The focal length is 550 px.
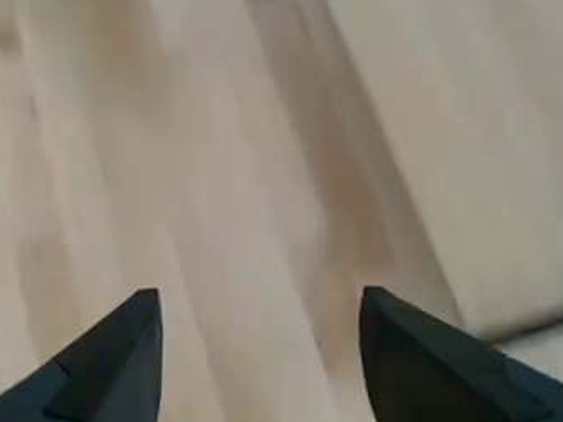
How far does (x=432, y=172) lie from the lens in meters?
0.374

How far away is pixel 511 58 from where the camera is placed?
40.8 cm

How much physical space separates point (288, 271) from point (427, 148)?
6.74 inches

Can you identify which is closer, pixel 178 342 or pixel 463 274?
pixel 463 274

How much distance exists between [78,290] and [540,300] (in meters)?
0.351

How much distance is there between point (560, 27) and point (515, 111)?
0.080m

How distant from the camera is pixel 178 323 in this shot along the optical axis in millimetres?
463

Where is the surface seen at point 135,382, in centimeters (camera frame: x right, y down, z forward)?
(-2.0, 2.4, 7.3)

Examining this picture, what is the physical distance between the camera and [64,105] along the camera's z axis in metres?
0.512

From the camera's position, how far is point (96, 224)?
1.576 ft

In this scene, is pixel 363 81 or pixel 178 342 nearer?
pixel 363 81

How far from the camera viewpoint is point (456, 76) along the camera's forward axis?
1.307ft

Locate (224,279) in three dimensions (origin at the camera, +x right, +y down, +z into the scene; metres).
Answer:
(-0.052, 0.061, 0.480)

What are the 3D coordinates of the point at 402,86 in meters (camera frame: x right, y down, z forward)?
(0.081, -0.085, 0.391)

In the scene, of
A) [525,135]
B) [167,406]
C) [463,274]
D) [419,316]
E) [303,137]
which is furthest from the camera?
[303,137]

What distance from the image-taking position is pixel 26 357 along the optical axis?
0.438 meters

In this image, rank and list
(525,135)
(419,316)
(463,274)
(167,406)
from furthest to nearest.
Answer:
(167,406)
(525,135)
(463,274)
(419,316)

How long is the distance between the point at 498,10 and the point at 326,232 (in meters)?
0.217

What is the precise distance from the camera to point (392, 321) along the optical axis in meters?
0.091

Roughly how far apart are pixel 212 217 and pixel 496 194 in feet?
0.770

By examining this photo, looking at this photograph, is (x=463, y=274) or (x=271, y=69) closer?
(x=463, y=274)

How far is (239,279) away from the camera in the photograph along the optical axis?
18.95 inches

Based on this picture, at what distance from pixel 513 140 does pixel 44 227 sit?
382 millimetres
